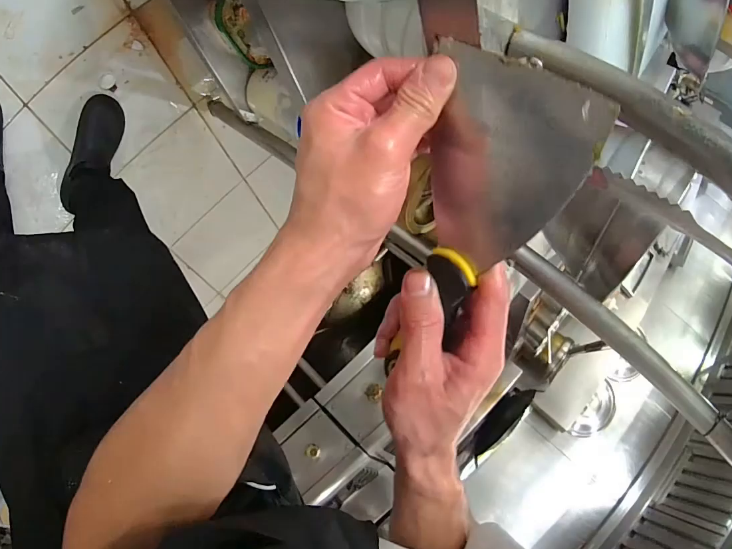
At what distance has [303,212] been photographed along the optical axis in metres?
0.198

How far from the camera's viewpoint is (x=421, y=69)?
0.188m

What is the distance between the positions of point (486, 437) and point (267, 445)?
1.587 meters

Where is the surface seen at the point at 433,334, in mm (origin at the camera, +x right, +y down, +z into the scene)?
(38, 33, 225)

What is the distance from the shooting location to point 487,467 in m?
1.810

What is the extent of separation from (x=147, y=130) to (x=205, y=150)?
0.602ft

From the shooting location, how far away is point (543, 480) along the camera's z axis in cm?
192.0

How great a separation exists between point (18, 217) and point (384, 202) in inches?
36.94

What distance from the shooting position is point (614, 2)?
0.168 metres

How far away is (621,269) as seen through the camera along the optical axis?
0.315 meters

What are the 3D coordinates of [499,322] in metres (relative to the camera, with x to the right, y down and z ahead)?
(0.074, 0.027, 0.219)

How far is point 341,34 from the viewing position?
460 mm

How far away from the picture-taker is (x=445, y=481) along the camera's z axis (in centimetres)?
25.7

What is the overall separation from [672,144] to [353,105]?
0.526 ft

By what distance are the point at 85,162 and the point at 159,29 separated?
0.350 m

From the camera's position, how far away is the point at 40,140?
646 millimetres

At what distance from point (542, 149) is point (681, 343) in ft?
8.970

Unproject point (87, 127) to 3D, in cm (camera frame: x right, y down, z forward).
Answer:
(-59.0, -31.9, 69.1)
